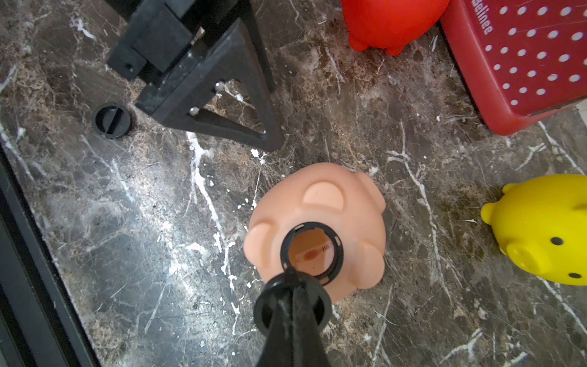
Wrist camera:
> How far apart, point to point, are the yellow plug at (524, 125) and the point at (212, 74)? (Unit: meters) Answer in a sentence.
I'd need a view that shows the yellow plug, and this one doesn't.
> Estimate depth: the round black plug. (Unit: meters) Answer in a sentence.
The round black plug lies at roughly 0.091 meters from the camera.
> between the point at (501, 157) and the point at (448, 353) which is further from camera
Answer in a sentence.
For the point at (501, 157) versus the point at (448, 353), the deeper object is the point at (501, 157).
